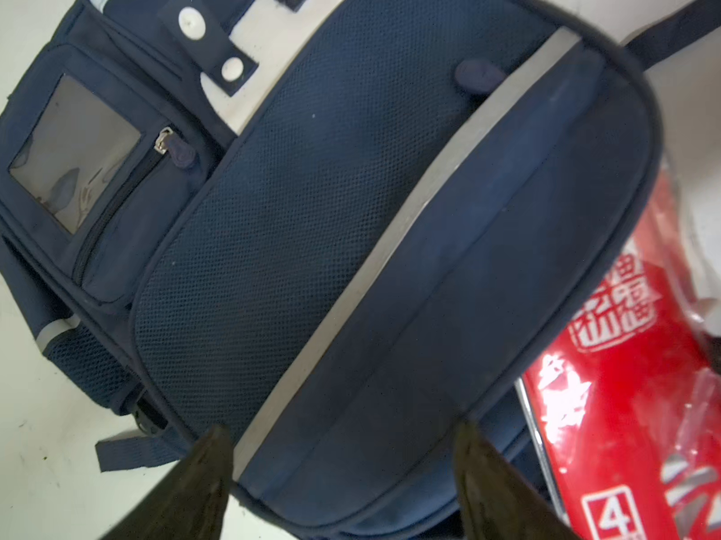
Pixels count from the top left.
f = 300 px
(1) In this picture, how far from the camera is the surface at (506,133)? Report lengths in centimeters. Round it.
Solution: 11 cm
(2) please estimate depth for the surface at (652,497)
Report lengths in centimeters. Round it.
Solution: 13 cm
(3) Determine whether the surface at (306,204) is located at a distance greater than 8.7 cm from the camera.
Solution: yep
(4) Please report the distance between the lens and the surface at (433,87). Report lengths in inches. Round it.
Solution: 5 in
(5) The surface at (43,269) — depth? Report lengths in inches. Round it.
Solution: 7 in
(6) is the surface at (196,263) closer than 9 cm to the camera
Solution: nope
